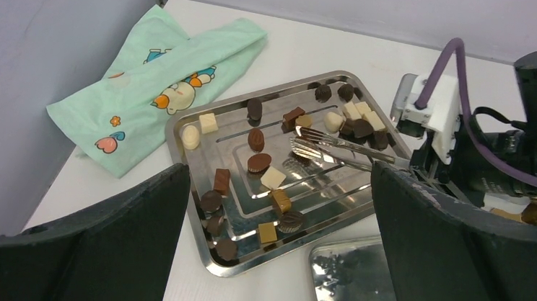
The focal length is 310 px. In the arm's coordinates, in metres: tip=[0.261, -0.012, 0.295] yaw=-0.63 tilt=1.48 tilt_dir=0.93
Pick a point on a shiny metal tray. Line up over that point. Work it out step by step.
Shiny metal tray: pixel (326, 189)
Where the gripper would land: (258, 273)
Gap right in the image ≈ 0.095 m
Gap up in the image ≈ 0.115 m
Image right, in the arm's axes = (cos(yaw), sin(yaw)) = (cos(-0.63), sin(-0.63)) = (0.808, -0.589)
Image up, in the arm's axes = (-sin(yaw), cos(yaw)) = (0.589, 0.808)
Move = gap right × image right + gap up × image up = 0.095 × (0.808, -0.589) + 0.115 × (0.589, 0.808) = (0.144, 0.037) m
Target = tip + move = (0.261, -0.012) + (0.144, 0.037) = (0.405, 0.025) m
Length of the move = √(0.144² + 0.037²) = 0.149 m
Lined up before the move (within 0.02 m)? 0.149 ≥ 0.02, so no
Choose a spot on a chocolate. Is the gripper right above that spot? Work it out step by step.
Chocolate: pixel (256, 135)
Where the gripper would land: (258, 273)
Gap right in the image ≈ -0.011 m
Gap up in the image ≈ 0.193 m
Image right, in the arm's axes = (cos(yaw), sin(yaw)) = (cos(-0.63), sin(-0.63)) = (0.808, -0.589)
Image up, in the arm's axes = (-sin(yaw), cos(yaw)) = (0.589, 0.808)
Move = gap right × image right + gap up × image up = -0.011 × (0.808, -0.589) + 0.193 × (0.589, 0.808) = (0.105, 0.162) m
Target = tip + move = (0.261, -0.012) + (0.105, 0.162) = (0.366, 0.150) m
Length of the move = √(0.105² + 0.162²) = 0.193 m
Lined up (within 0.02 m)? 0.193 ≥ 0.02, so no
